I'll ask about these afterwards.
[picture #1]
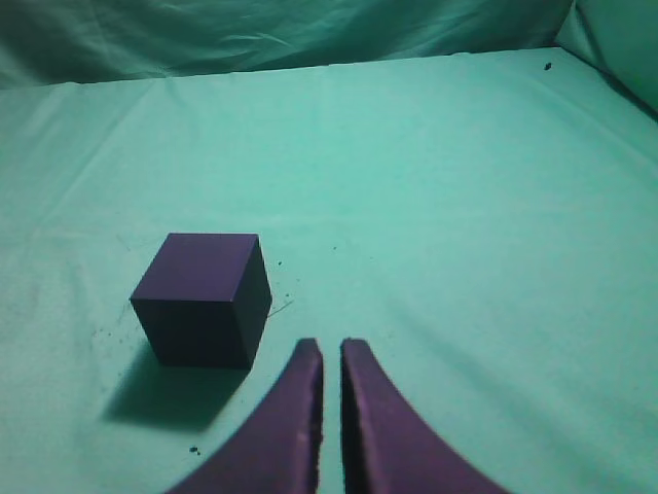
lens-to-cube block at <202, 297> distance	25.6 cm
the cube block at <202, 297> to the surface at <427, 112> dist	35.5 cm
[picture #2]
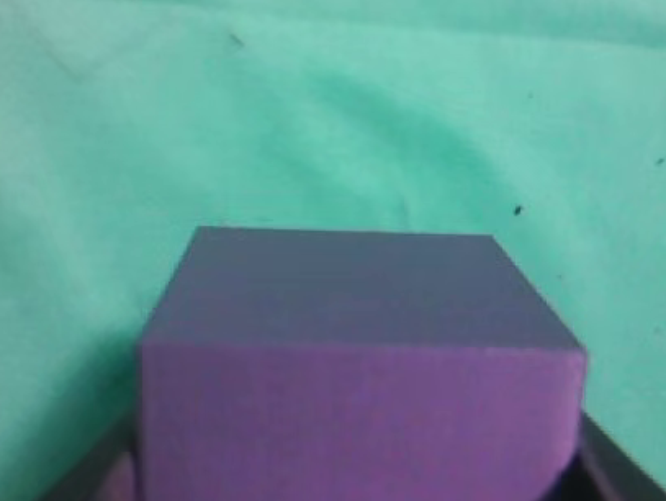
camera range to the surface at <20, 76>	20.9 cm
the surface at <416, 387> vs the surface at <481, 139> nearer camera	the surface at <416, 387>
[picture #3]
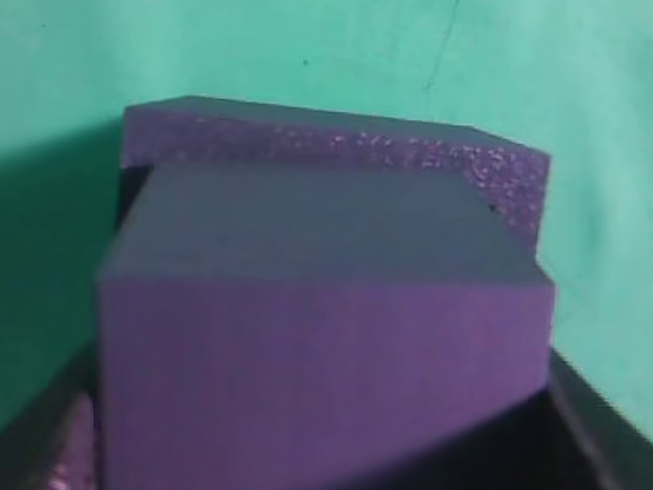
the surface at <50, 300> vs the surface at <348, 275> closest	the surface at <348, 275>
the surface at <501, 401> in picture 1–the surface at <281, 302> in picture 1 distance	14.3 cm
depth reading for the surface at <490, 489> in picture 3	10.5 cm
